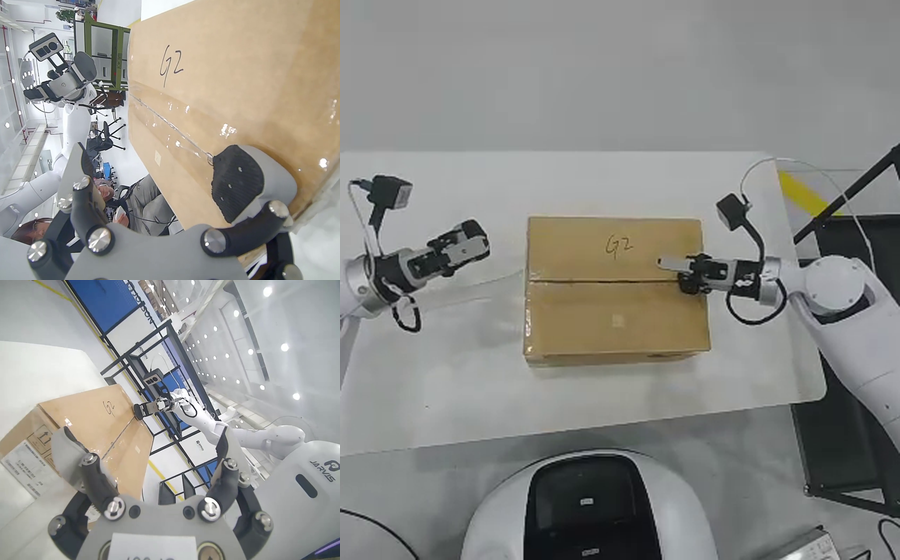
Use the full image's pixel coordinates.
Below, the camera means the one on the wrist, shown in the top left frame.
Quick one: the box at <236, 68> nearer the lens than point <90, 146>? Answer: yes
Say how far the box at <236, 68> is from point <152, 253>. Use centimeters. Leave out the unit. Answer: 11.5
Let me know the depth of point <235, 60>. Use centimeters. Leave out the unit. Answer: 10.3
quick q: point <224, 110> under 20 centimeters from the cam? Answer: yes
